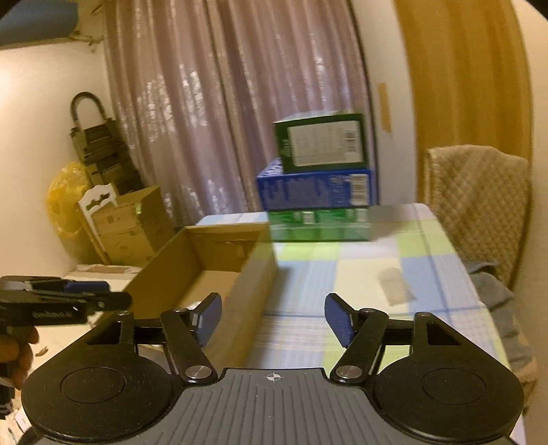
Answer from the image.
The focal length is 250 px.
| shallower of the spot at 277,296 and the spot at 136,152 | The spot at 277,296 |
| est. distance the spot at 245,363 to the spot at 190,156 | 1661mm |
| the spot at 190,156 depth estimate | 1734mm |
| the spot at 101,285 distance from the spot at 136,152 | 2015mm |
